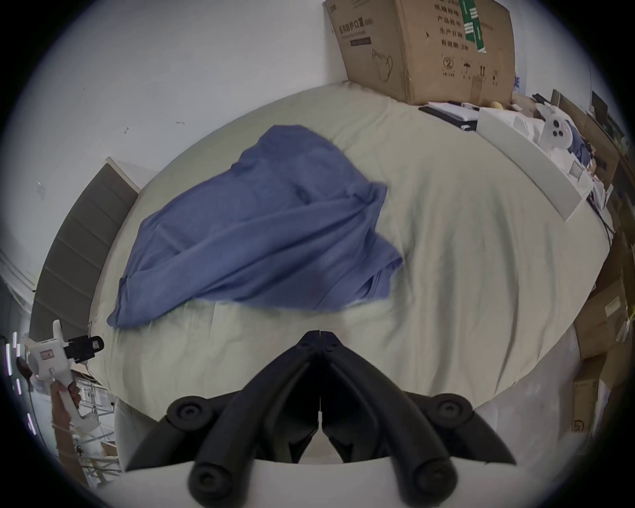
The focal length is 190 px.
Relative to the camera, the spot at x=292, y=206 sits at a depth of 25.7 cm.
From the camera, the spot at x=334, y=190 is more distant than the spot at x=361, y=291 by 7.4 cm.
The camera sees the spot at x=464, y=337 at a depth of 12.5 cm.
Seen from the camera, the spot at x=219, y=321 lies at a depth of 20.1 cm.
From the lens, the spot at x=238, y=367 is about 16.9 cm away.
